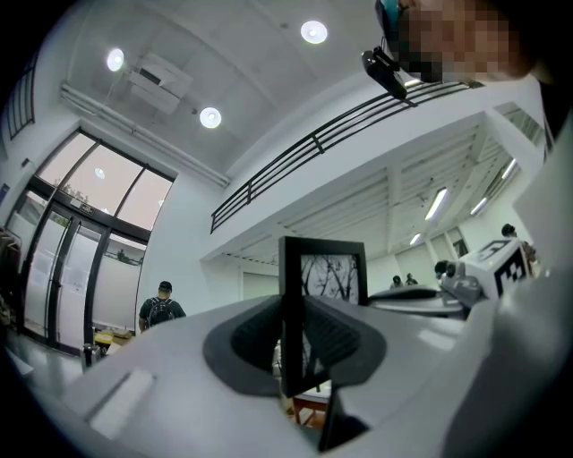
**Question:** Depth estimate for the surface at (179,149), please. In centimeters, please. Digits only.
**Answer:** 265.3

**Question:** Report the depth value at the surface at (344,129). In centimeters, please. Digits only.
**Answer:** 170.8

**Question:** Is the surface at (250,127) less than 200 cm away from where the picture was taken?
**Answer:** No

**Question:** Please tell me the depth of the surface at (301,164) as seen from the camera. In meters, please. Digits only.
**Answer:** 1.937

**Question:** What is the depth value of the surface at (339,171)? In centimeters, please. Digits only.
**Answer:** 129.5

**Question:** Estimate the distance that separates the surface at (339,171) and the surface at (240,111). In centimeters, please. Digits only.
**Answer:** 350.5

